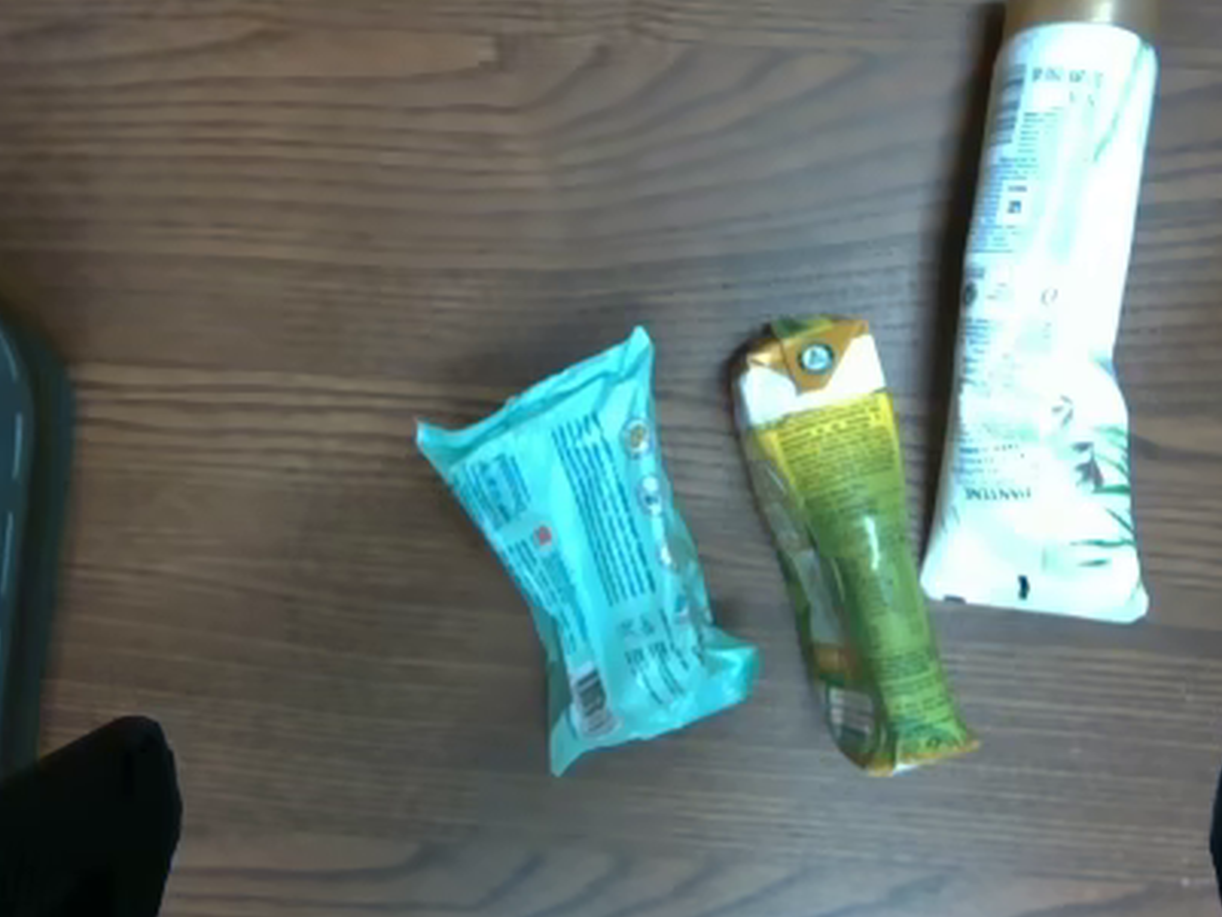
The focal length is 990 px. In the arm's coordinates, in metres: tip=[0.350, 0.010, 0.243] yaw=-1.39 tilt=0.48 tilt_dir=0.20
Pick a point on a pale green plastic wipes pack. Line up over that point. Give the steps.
Pale green plastic wipes pack: at (556, 473)
Where the gripper would land: (681, 549)
Error right in the image ≈ -0.040 m
Error up in the image ≈ 0.024 m
Image right, in the arm's axes = (cos(yaw), sin(yaw)) = (cos(-1.39), sin(-1.39)) = (0.180, -0.984)
Image up, in the arm's axes = (-sin(yaw), cos(yaw)) = (0.984, 0.180)
Move = error right × image right + error up × image up = -0.040 × (0.180, -0.984) + 0.024 × (0.984, 0.180) = (0.016, 0.044) m
Goal = tip + move = (0.350, 0.010) + (0.016, 0.044) = (0.366, 0.054) m
Distance to move = √(0.016² + 0.044²) = 0.047 m
Lined up to begin with (within 0.02 m)? 0.047 ≥ 0.02, so no
